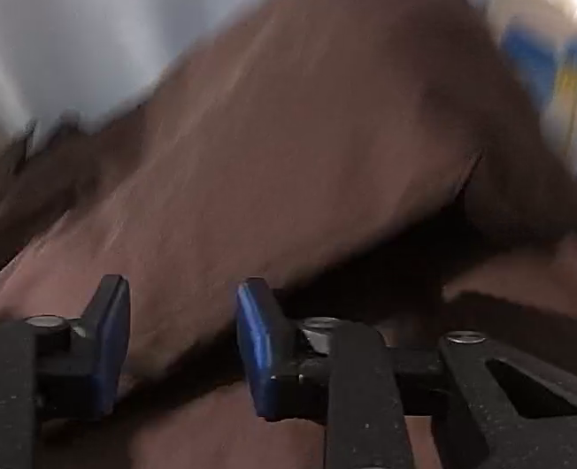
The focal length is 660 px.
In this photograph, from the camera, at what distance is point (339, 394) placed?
0.258 ft

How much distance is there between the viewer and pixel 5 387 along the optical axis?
0.07 meters

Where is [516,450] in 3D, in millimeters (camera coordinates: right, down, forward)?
(25, 24, 66)

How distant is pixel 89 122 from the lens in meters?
0.52

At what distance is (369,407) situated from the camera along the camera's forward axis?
0.08 meters

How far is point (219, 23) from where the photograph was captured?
1.595ft

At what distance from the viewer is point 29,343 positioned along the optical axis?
83 millimetres

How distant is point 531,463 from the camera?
6.4cm

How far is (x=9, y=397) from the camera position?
70 mm

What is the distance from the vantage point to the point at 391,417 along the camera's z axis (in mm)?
74
